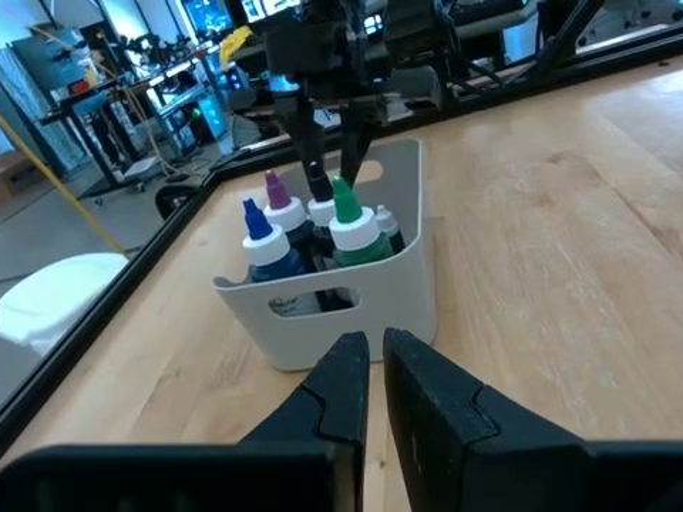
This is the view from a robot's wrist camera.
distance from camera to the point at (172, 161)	408.5 centimetres
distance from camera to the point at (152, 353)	39.7 centimetres
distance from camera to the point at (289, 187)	43.6 centimetres
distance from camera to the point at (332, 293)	29.4 centimetres
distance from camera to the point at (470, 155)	54.2 centimetres
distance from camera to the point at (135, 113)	397.3 centimetres
